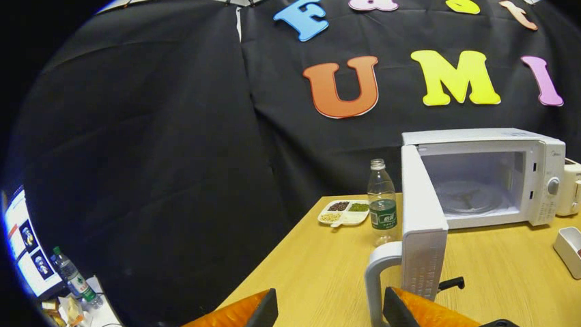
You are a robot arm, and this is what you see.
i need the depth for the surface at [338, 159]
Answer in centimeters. ~85.1 centimeters
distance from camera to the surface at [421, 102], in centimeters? ~69.7 centimeters
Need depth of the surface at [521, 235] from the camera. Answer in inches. ~9.9 inches
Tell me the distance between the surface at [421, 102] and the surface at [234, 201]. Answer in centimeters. ~84.1 centimeters
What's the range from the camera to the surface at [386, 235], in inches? ~16.3 inches
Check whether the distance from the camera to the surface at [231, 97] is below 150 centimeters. Yes
